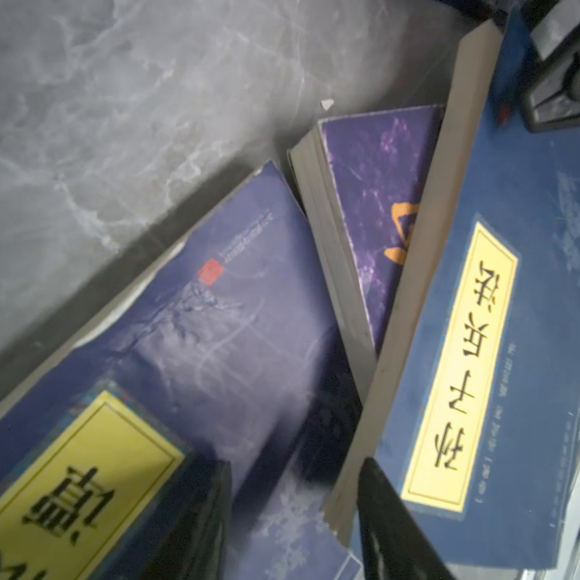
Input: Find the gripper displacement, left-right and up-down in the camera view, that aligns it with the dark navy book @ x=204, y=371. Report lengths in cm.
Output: 2.7 centimeters to the left and 2.4 centimeters up, then it's aligned.
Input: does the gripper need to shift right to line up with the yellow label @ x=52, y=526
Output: No.
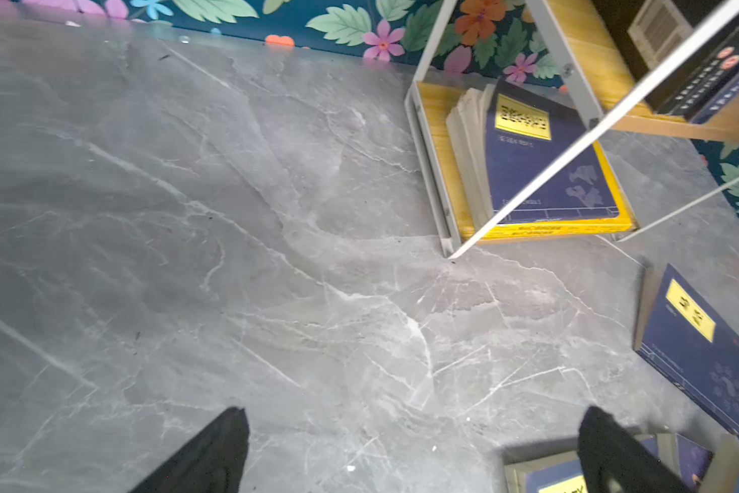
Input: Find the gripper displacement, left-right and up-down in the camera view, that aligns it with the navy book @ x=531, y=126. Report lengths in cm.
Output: 12.7 centimeters to the right and 2.3 centimeters up, then it's aligned.
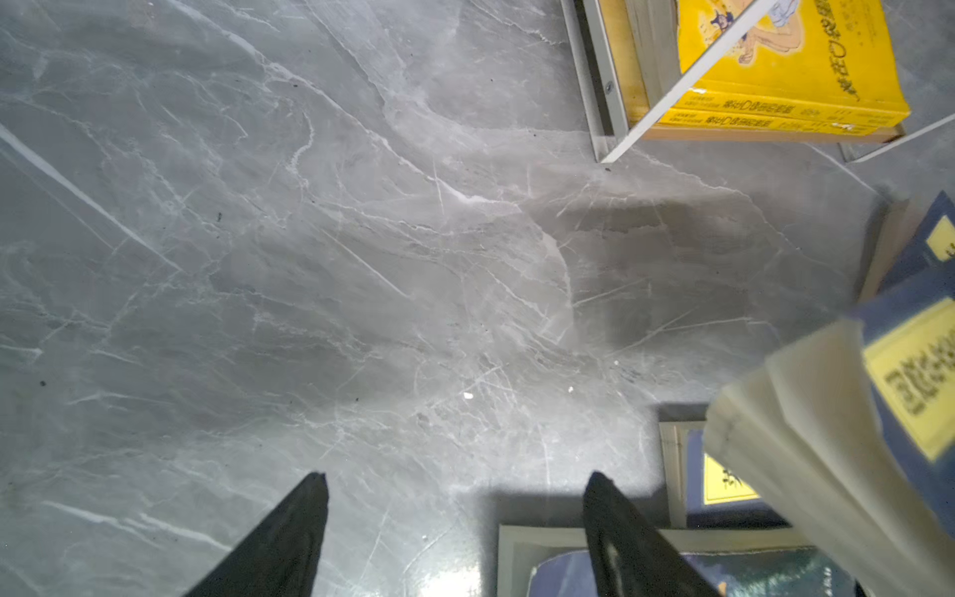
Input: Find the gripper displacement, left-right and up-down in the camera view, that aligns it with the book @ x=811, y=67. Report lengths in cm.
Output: 25.2 centimeters to the right and 12.0 centimeters up, then it's aligned.
